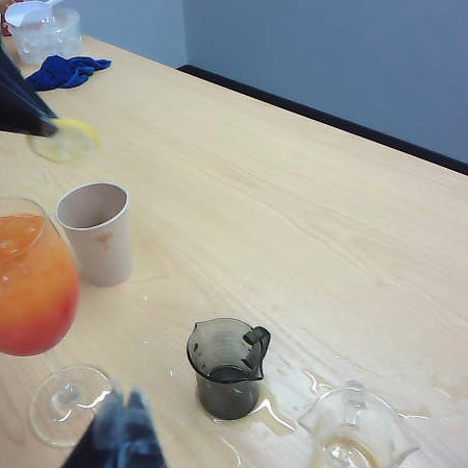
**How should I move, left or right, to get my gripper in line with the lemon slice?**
left

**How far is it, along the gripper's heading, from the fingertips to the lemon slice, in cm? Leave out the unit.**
26.4

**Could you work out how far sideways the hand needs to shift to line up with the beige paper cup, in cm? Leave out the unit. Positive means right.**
-8.5

